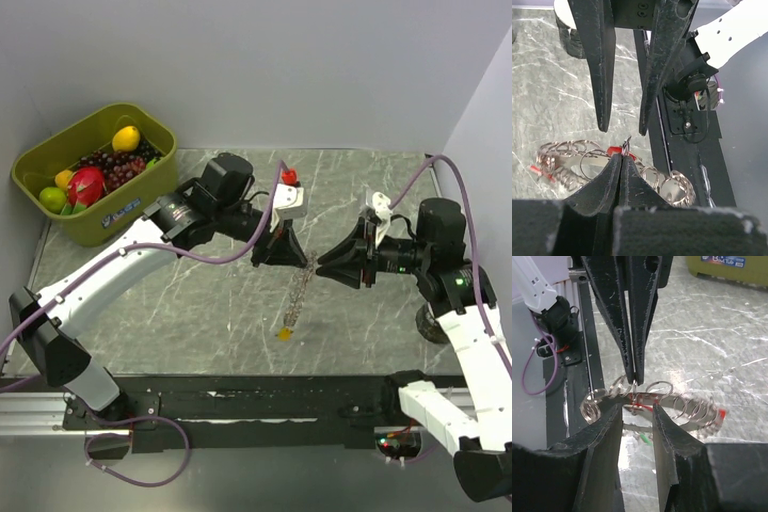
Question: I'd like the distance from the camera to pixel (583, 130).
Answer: Approx. 47.5 centimeters.

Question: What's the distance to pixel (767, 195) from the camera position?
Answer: Approx. 49.6 centimeters.

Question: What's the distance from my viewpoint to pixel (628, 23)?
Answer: Approx. 17.4 centimeters.

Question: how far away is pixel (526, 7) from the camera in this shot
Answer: Approx. 55.8 centimeters.

